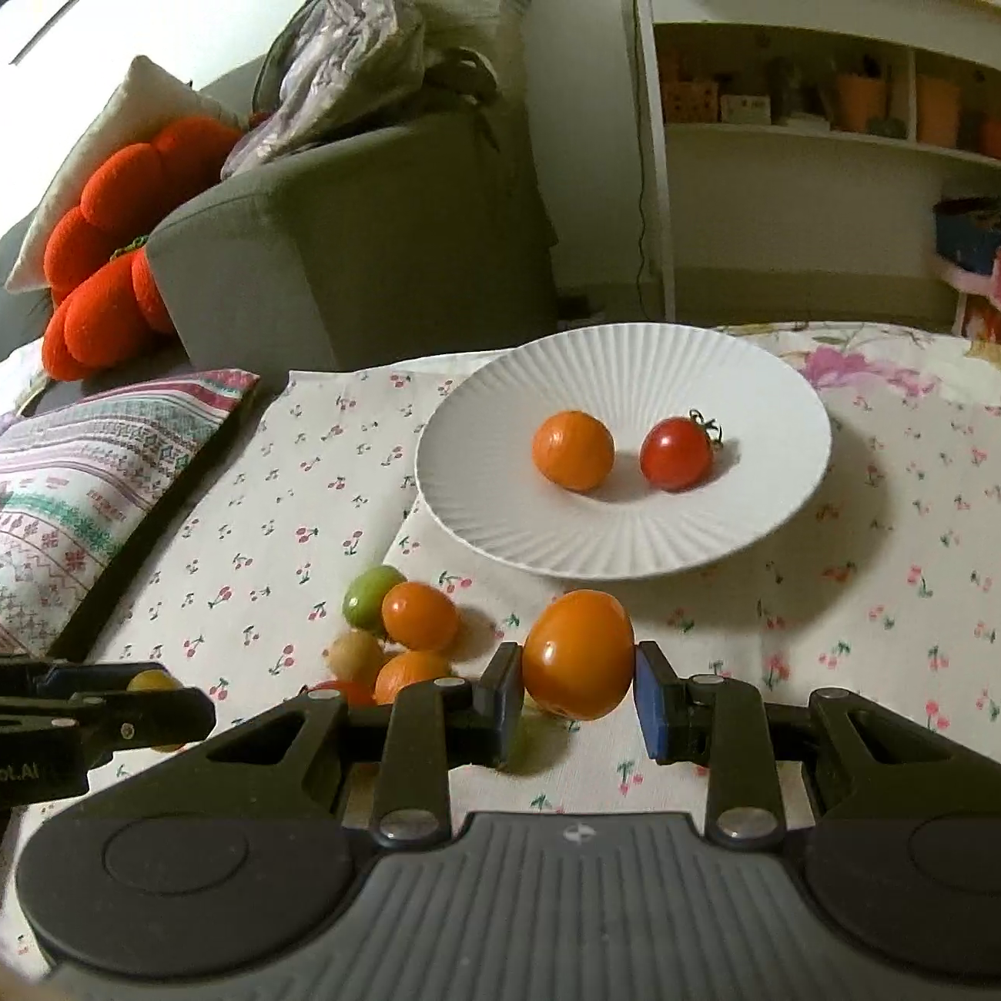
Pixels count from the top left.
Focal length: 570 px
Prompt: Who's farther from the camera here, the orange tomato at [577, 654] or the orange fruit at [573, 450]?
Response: It's the orange fruit.

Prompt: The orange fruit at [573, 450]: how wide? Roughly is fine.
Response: Something like 4 centimetres.

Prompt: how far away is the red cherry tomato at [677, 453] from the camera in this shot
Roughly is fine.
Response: I'd say 28 centimetres.

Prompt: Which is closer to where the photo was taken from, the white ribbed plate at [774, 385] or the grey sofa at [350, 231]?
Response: Looks like the white ribbed plate.

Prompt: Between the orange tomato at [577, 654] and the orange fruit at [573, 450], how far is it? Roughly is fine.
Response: It's about 16 centimetres.

